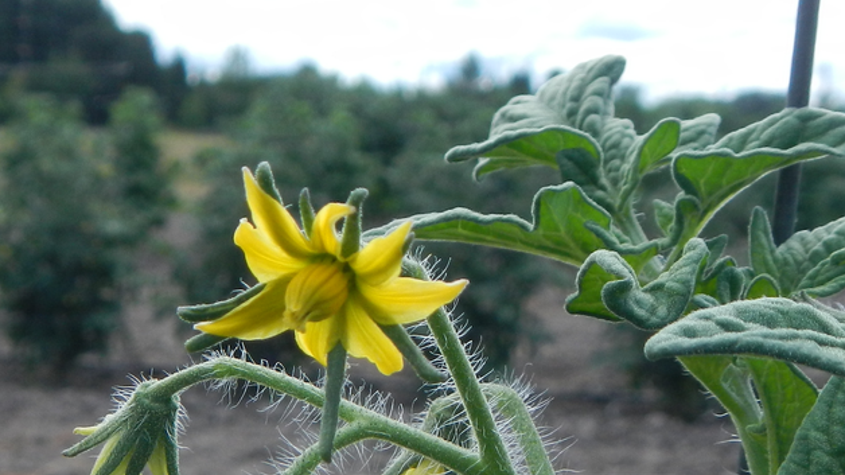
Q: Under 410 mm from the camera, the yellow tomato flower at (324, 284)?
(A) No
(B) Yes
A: (B)
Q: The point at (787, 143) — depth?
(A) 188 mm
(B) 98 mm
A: (A)
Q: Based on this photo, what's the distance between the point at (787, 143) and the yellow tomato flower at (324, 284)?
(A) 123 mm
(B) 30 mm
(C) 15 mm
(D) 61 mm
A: (D)
